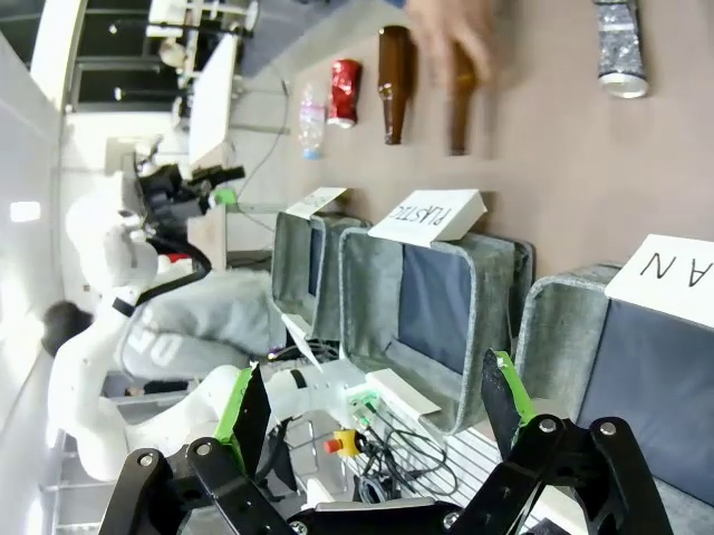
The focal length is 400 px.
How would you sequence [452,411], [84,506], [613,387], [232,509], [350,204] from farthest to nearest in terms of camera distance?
[84,506], [350,204], [452,411], [613,387], [232,509]

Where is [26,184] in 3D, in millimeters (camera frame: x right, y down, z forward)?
(-3376, -924, 3090)

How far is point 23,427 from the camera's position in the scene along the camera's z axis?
238.8 cm

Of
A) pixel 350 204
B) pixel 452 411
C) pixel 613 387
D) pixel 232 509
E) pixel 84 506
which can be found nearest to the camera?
pixel 232 509

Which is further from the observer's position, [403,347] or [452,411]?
[403,347]

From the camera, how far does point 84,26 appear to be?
3.908m

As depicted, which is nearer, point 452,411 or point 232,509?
point 232,509

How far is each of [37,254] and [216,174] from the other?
424.4cm

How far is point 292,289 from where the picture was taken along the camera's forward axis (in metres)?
0.927

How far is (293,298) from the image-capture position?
35.99 inches

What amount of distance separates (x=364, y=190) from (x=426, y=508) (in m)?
0.688

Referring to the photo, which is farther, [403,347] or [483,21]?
[403,347]

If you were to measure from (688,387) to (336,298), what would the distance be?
55.3 centimetres

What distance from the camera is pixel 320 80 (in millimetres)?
862

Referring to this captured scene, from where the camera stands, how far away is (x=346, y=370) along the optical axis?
3.155ft

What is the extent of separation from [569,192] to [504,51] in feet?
0.658

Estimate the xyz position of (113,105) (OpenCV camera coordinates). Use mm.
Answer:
(-3294, -2291, 4470)

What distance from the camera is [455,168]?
1.747 ft

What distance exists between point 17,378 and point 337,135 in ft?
11.484

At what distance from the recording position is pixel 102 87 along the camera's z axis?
4.333 meters

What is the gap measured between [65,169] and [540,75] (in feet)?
18.819

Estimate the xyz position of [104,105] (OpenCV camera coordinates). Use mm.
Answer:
(-3412, -2290, 4410)

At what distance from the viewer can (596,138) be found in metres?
0.349
